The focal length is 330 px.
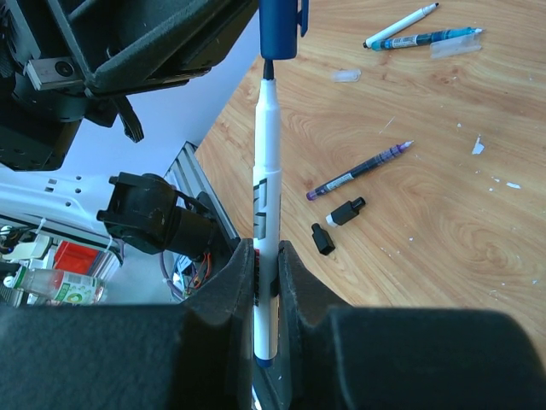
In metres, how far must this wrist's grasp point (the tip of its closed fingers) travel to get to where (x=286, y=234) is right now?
0.23

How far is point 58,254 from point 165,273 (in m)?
0.54

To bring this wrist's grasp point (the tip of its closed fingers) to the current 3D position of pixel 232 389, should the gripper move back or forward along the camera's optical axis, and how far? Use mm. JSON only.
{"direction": "back", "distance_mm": 93}

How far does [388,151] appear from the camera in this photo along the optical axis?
306 millimetres

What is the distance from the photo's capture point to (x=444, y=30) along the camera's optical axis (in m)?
0.32

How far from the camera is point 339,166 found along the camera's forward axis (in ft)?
1.17

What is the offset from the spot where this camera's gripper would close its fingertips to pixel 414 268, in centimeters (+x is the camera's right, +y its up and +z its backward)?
(11.7, -3.1, -10.6)

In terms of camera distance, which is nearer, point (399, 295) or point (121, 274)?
point (399, 295)

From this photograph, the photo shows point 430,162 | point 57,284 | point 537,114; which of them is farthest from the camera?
point 57,284

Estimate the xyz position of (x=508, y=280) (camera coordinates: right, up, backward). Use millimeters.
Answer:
(150, -49, -207)

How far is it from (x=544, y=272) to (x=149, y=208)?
36.5 centimetres

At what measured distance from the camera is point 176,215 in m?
0.43

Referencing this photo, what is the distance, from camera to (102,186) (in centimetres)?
39.1

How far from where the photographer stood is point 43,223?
2.206ft

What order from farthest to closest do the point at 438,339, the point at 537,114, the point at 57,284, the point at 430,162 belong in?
the point at 57,284 > the point at 430,162 > the point at 537,114 > the point at 438,339

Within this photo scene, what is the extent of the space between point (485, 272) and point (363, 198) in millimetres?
123

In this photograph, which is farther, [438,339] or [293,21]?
[293,21]

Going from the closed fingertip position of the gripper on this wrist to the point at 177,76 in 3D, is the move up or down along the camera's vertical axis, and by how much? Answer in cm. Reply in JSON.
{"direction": "up", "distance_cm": 7.4}

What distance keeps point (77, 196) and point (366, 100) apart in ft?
1.13

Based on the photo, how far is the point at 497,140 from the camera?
244 mm

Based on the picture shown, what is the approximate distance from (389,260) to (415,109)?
14.5 centimetres

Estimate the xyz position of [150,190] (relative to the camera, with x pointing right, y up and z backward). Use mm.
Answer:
(-144, 14, -396)

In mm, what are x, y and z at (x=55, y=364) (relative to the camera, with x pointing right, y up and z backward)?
(-20, -15, -30)

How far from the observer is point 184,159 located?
0.70m

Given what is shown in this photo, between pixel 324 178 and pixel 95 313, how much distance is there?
34.4 cm

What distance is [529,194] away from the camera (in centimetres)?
21.6
